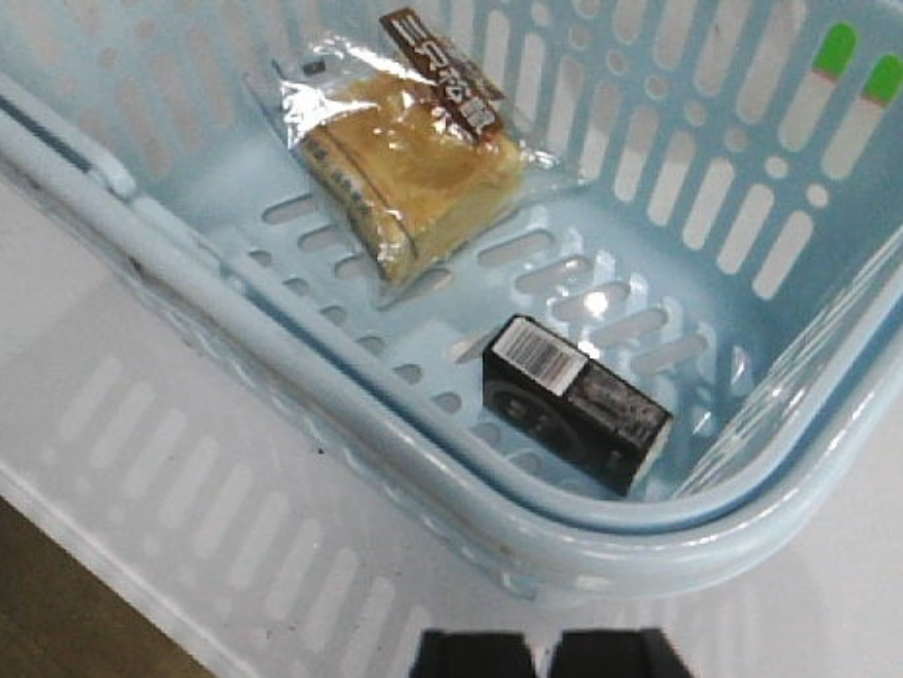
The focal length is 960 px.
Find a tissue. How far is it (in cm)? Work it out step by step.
Position in the image: (575, 404)
Endpoints: (487, 347), (652, 460)
Size in pixels = √((652 − 487)² + (460 − 347)²) = 200 px
Actual size ≈ 7.5 cm
Distance from the camera = focal length × actual size / size in pixels = 960 × 7.5 / 200 = 36.0 cm
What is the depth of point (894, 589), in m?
0.399
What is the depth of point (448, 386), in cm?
41.3
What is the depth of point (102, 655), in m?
1.125
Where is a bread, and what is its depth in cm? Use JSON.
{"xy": [411, 158], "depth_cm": 39.9}
